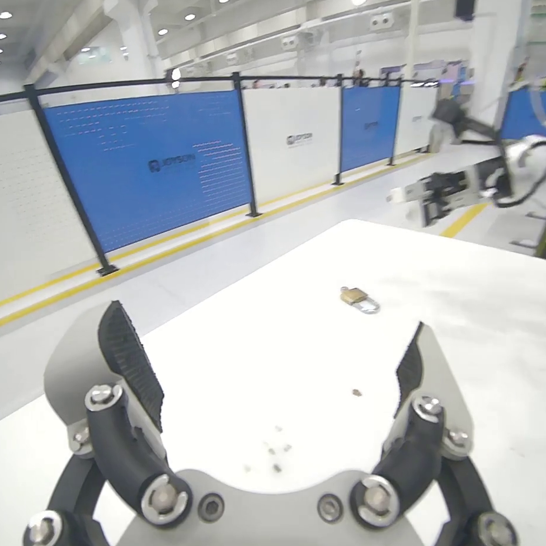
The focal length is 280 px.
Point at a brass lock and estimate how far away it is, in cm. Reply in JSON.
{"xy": [355, 298], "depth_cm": 53.0}
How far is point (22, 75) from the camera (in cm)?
341.9
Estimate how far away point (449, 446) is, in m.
0.075
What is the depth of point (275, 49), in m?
4.386
